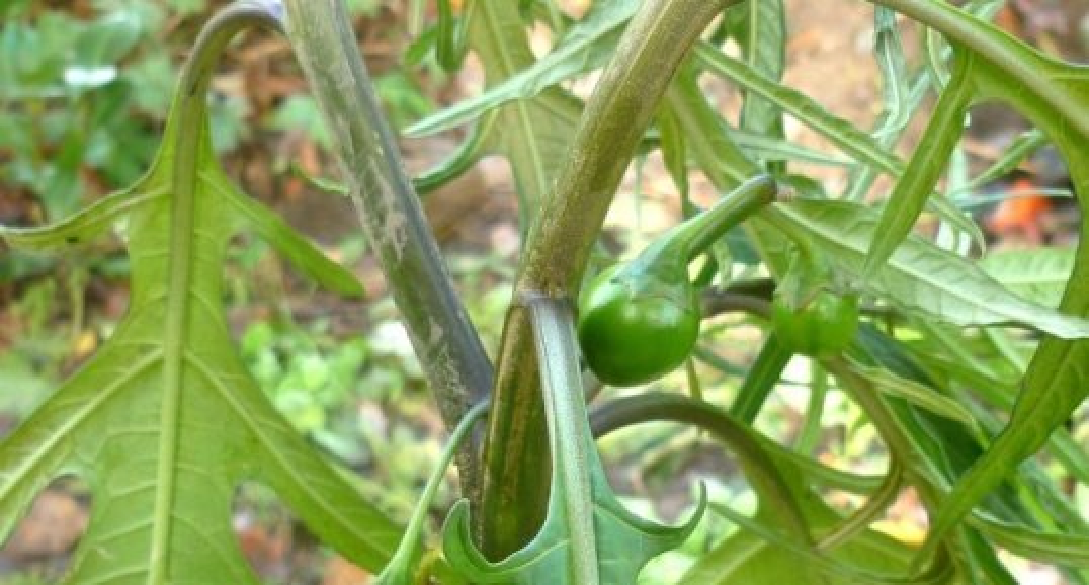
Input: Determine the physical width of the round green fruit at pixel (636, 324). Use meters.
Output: 0.015
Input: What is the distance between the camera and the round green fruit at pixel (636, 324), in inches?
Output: 11.2
